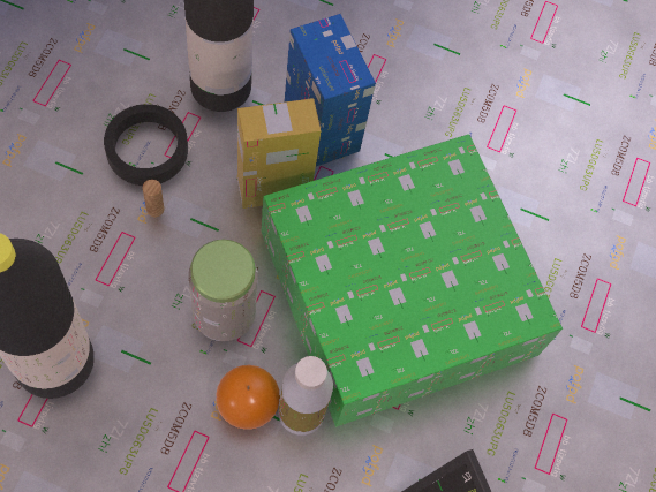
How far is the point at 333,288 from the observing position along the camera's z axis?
1.089m

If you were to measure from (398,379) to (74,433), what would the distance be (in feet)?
1.154

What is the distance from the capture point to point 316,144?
1112 mm

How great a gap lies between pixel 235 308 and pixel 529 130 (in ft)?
1.539

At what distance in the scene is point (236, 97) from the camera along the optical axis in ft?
4.113

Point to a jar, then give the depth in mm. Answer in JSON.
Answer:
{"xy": [223, 289], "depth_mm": 1038}

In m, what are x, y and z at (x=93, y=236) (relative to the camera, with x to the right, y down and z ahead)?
(-0.271, -0.011, 1.194)

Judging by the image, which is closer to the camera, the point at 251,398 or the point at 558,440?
the point at 251,398

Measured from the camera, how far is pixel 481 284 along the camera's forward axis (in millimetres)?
1105

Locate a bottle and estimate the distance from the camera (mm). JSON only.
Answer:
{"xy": [28, 315], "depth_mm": 900}

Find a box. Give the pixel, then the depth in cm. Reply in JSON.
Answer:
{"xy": [276, 148], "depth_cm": 110.1}

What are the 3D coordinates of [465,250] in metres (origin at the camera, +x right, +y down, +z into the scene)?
(0.148, 0.005, 1.119)

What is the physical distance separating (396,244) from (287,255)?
0.385 feet

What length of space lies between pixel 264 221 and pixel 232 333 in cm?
13.3

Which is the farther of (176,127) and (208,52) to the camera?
(176,127)

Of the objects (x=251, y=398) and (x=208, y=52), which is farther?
(x=208, y=52)

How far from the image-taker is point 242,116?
1.084m

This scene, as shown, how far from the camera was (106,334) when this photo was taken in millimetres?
1149

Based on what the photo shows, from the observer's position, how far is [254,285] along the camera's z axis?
3.484 ft

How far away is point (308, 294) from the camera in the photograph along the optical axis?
1.084m
